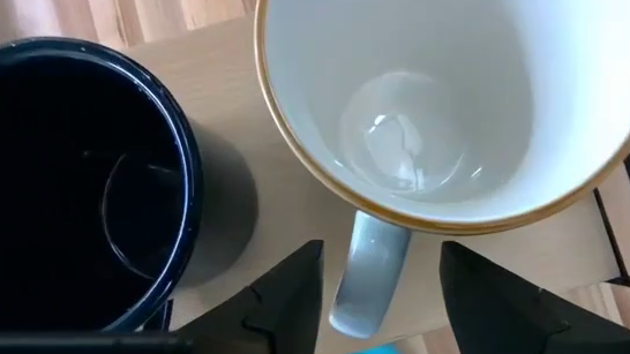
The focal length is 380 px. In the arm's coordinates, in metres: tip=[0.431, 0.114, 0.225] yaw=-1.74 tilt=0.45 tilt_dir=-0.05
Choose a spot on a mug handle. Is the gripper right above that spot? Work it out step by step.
Mug handle: pixel (366, 273)
Where the gripper would land: (389, 259)
Gap right in the picture ≈ -0.005 m
Gap up in the picture ≈ -0.004 m
Picture right, in the arm's axes = (cos(yaw), sin(yaw)) = (cos(-1.74), sin(-1.74)) = (-0.168, -0.986)
Picture up, in the arm's axes = (-sin(yaw), cos(yaw)) = (0.986, -0.168)
Move = gap right · picture right + gap up · picture up = -0.005 · (-0.168, -0.986) + (-0.004) · (0.986, -0.168) = (-0.003, 0.006) m
New position = tip + move = (0.431, 0.114) + (-0.003, 0.006) = (0.428, 0.120) m
Distance to move = √((-0.003)² + 0.006²) = 0.007 m
Lined up (within 0.02 m)? 0.007 < 0.02, so yes
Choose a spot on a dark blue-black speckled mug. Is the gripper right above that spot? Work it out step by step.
Dark blue-black speckled mug: pixel (69, 180)
Where the gripper would land: (389, 259)
Gap right in the picture ≈ -0.150 m
Gap up in the picture ≈ 0.032 m
Picture right, in the arm's axes = (cos(yaw), sin(yaw)) = (cos(-1.74), sin(-1.74)) = (-0.168, -0.986)
Picture up, in the arm's axes = (-sin(yaw), cos(yaw)) = (0.986, -0.168)
Move = gap right · picture right + gap up · picture up = -0.150 · (-0.168, -0.986) + 0.032 · (0.986, -0.168) = (0.057, 0.143) m
New position = tip + move = (0.431, 0.114) + (0.057, 0.143) = (0.488, 0.257) m
Distance to move = √(0.057² + 0.143²) = 0.154 m
Lined up (within 0.02 m)? 0.154 ≥ 0.02, so no
